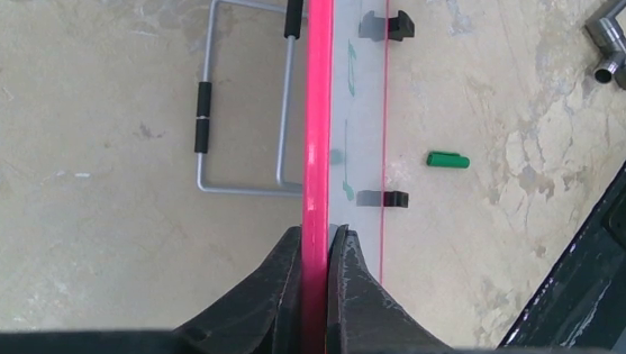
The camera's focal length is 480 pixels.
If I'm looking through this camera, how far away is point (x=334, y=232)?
~5.1 inches
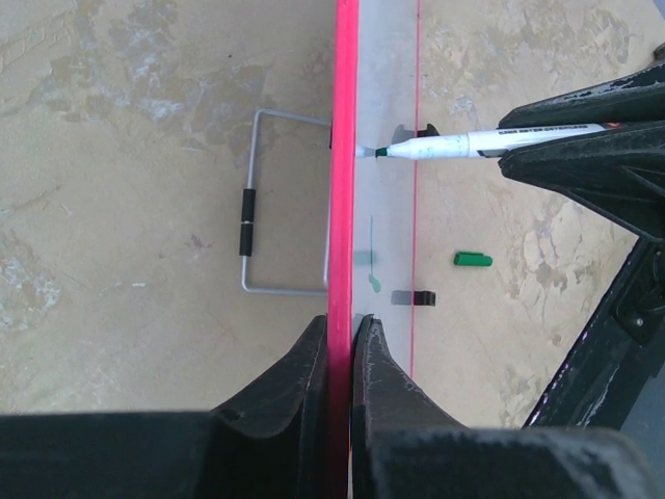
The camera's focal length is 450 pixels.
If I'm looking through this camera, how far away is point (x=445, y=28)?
~17.7 inches
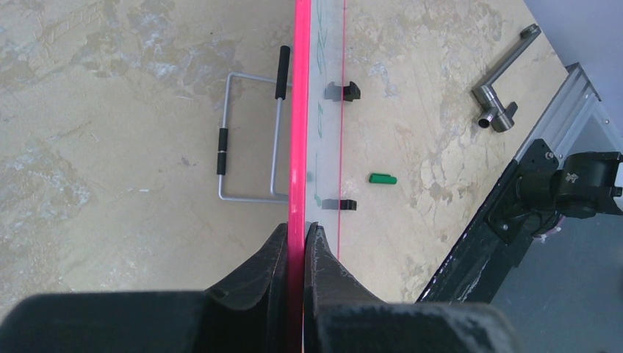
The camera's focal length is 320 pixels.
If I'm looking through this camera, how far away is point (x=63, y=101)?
~12.6 inches
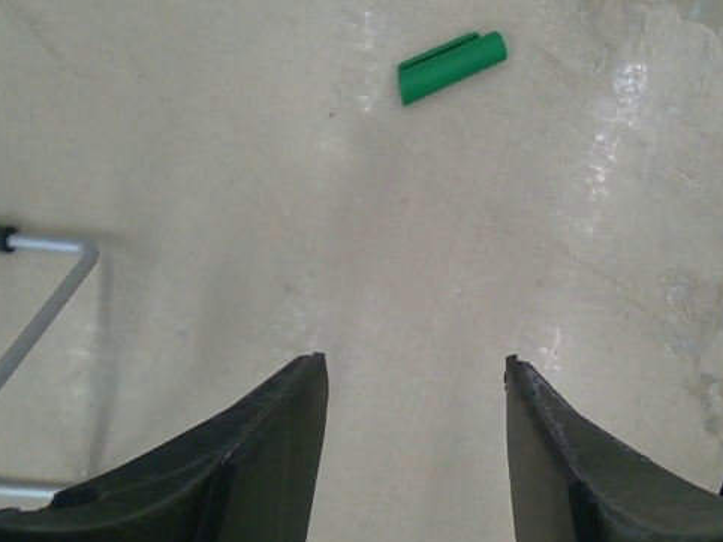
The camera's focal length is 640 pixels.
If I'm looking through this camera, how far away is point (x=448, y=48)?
~9.0 inches
